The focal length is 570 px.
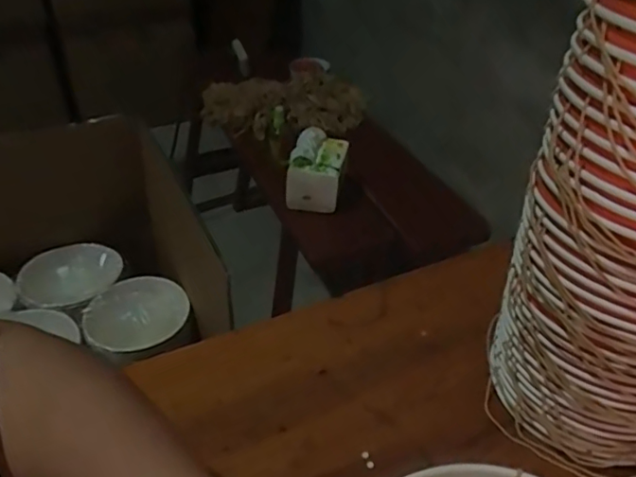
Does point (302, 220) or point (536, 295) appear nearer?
point (536, 295)

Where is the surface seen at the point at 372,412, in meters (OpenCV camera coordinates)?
(0.046, 0.145, 0.476)

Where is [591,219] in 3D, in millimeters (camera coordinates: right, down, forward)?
(163, -12, 334)

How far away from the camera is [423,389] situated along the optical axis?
487 mm

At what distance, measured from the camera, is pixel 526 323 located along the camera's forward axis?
415 mm

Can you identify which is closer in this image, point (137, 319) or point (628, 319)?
point (628, 319)

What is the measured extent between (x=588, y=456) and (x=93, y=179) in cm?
86.4

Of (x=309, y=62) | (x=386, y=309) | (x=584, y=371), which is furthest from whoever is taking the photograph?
(x=309, y=62)

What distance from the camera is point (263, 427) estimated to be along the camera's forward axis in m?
0.460

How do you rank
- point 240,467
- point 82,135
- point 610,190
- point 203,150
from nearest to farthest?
point 610,190
point 240,467
point 82,135
point 203,150

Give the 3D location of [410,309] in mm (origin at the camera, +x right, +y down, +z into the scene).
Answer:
(93, 71, 570)

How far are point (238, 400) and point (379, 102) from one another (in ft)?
3.284

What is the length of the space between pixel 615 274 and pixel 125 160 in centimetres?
81.9

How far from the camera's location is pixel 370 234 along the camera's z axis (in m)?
1.020

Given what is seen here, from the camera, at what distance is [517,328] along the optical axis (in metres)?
0.431

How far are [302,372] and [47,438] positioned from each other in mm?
254

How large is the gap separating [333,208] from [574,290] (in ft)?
2.269

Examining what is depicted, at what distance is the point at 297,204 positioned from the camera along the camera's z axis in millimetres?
1030

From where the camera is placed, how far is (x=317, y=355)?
1.709ft

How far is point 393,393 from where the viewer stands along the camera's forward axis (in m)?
0.488

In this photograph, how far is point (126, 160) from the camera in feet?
3.182

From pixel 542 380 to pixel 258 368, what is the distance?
0.235 meters
